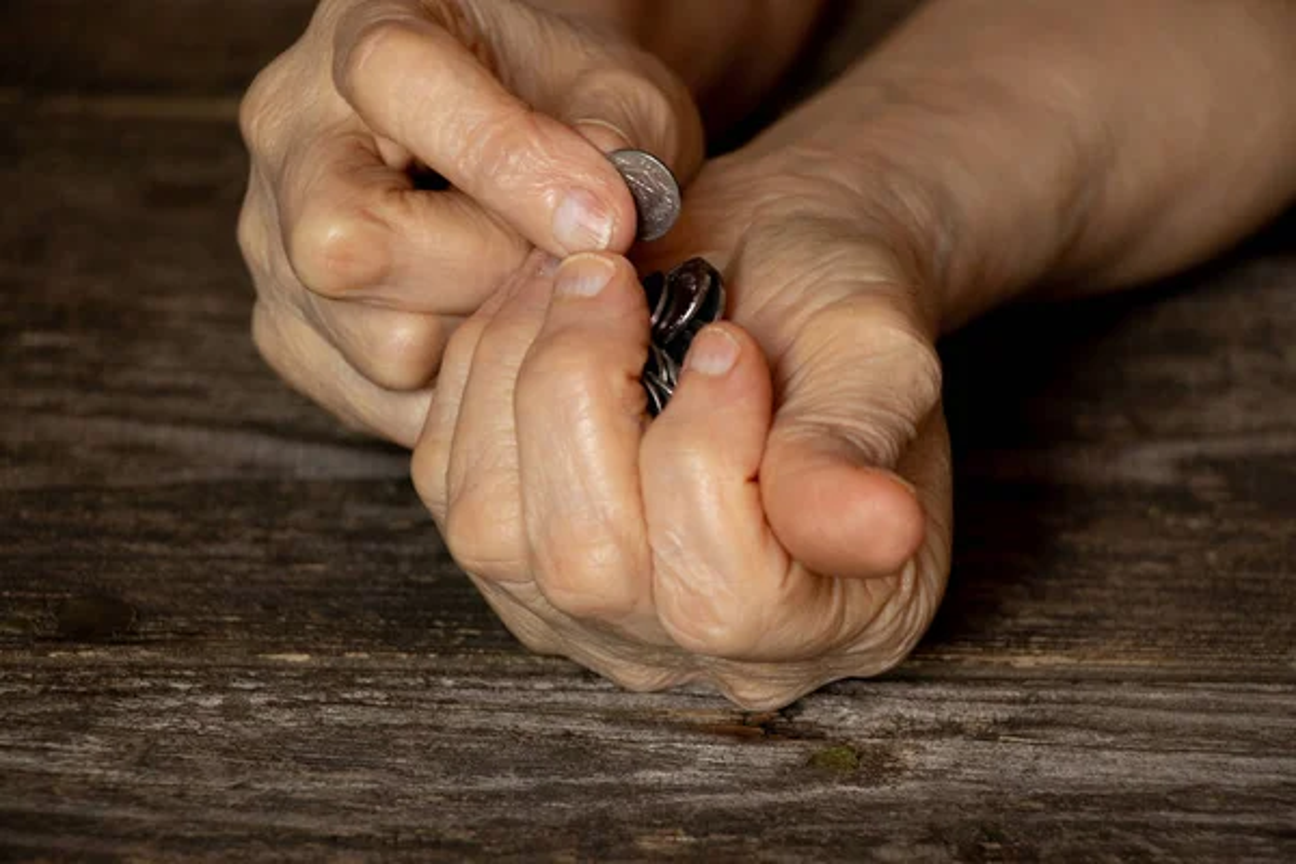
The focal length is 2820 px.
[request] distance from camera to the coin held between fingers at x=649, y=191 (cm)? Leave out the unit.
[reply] 52.6
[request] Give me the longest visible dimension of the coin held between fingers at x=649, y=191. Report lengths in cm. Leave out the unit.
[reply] 1.7
